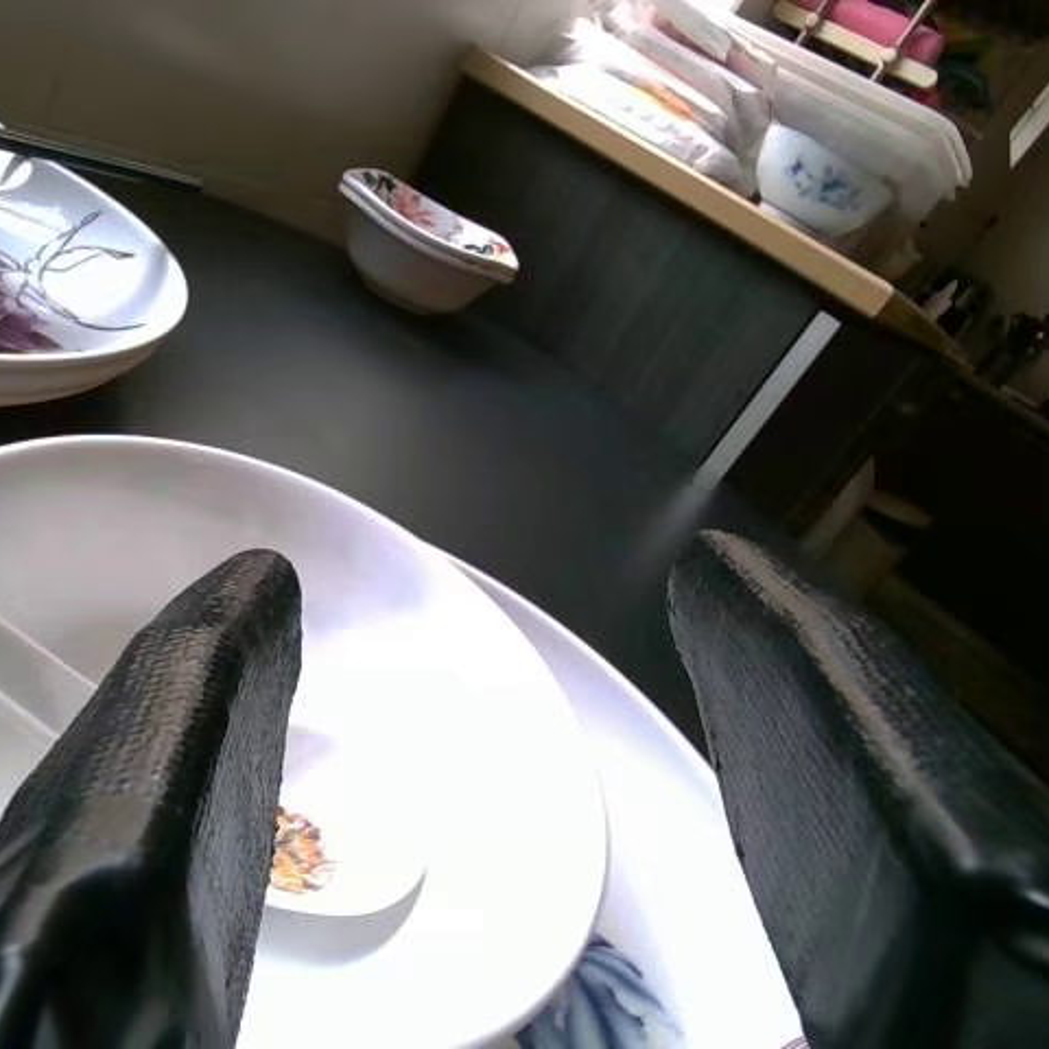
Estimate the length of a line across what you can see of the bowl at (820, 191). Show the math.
Physical size ≈ 10.0 cm
Endpoints: (759, 157), (871, 221)
Size in the image = sqrt((871 - 759)^2 + (221 - 157)^2) = 129 px
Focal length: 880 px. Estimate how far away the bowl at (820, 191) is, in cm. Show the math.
Depth = focal length * physical size / size in the image = 880 * 10.0 / 129 = 68.2 cm
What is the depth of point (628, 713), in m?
0.236
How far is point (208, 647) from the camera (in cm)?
7.3
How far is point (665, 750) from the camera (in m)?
0.229
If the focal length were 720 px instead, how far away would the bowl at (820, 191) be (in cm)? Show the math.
Depth = focal length * physical size / size in the image = 720 * 10.0 / 129 = 55.8 cm
